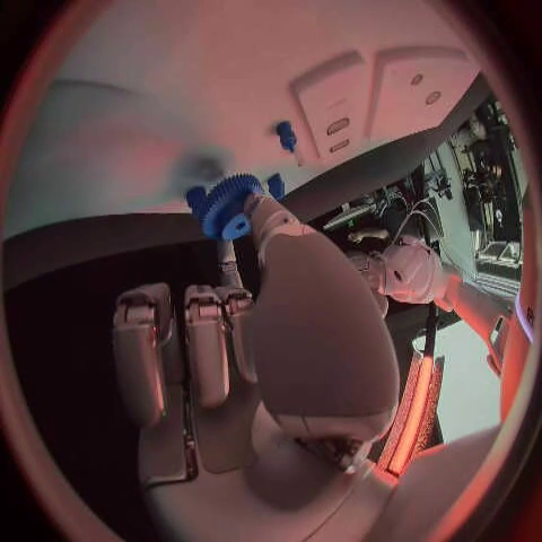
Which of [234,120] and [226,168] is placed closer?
[234,120]

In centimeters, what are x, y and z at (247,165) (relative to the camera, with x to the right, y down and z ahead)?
(-2.0, -8.8, 14.3)

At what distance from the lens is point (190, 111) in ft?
0.210

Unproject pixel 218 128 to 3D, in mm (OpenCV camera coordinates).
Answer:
(-34, -81, 86)

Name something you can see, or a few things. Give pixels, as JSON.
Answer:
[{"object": "gear", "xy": [230, 207]}]

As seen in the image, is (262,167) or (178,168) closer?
(178,168)

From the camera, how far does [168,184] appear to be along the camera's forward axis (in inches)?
4.42

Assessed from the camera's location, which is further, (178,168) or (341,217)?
(341,217)

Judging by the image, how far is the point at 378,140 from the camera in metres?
0.145

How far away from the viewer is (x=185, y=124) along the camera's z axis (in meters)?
0.071

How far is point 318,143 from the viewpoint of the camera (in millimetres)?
131

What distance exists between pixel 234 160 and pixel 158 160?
2.70 inches

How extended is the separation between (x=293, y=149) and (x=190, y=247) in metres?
0.279

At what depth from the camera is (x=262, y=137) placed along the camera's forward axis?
11.2 cm

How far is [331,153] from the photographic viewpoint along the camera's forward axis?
15.4 centimetres

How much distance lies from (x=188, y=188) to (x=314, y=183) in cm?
21.7

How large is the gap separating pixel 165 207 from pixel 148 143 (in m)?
0.082

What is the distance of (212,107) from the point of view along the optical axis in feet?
0.227
